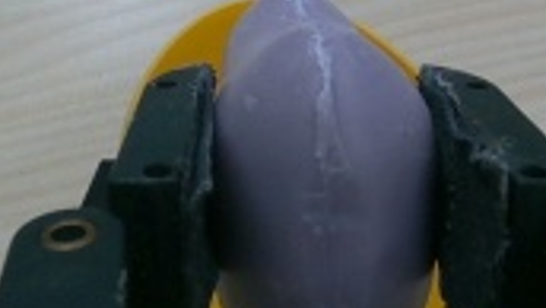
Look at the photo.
(1) Determine whether pixel 398,207 or pixel 119,68 is closer to the camera.
A. pixel 119,68
B. pixel 398,207
Solution: B.
(2) Would you say pixel 109,154 or pixel 122,17 is farther from the camera?
A. pixel 122,17
B. pixel 109,154
Solution: A.
(3) Is pixel 379,125 nearer the camera than pixel 77,300, or is it the reverse?
A. pixel 379,125
B. pixel 77,300
Solution: B.
(4) Checking: how far is pixel 17,150 from my camera right now?
A. 33.2 cm
B. 21.0 cm
C. 8.4 cm
D. 13.3 cm
Solution: B.
